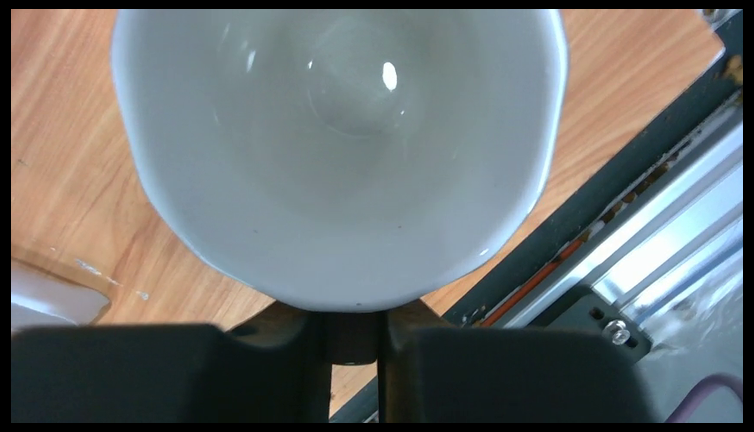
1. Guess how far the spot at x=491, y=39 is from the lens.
8.2 centimetres.
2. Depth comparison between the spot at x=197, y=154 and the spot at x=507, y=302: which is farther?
The spot at x=507, y=302.
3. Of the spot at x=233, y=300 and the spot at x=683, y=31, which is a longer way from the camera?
The spot at x=233, y=300.
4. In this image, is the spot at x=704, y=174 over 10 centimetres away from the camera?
Yes.
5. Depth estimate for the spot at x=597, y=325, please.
22.6 centimetres.
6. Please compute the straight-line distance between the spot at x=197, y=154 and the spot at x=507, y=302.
21.5 centimetres.
